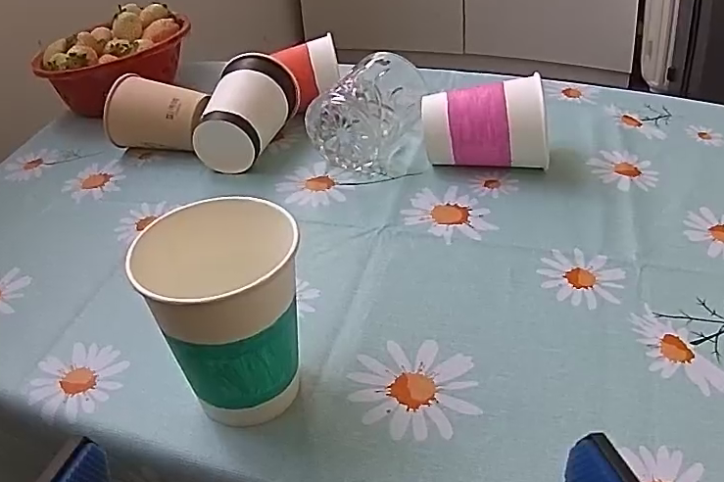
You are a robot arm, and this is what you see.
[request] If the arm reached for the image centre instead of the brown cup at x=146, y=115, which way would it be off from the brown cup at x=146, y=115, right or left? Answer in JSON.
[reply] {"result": "right"}
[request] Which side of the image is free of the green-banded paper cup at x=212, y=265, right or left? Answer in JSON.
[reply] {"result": "right"}
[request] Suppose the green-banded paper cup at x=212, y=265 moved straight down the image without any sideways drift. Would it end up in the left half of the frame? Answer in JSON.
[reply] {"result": "yes"}
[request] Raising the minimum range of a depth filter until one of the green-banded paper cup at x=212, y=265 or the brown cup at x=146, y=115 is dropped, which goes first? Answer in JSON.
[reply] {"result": "the green-banded paper cup"}
